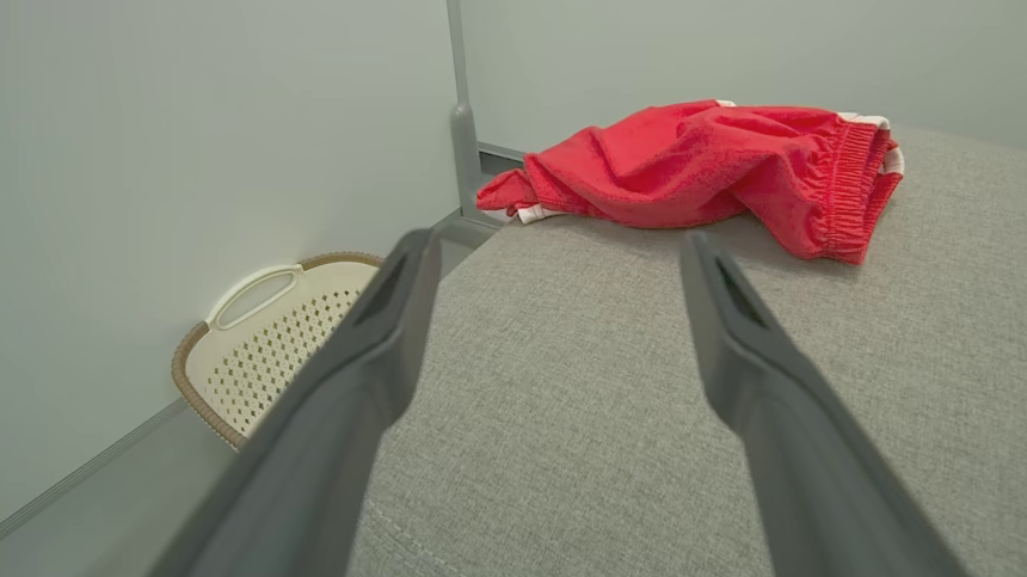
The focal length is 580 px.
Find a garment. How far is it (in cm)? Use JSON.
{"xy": [699, 161], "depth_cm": 30.6}
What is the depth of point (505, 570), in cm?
21.7
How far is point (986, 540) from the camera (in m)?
0.202
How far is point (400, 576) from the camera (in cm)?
22.4
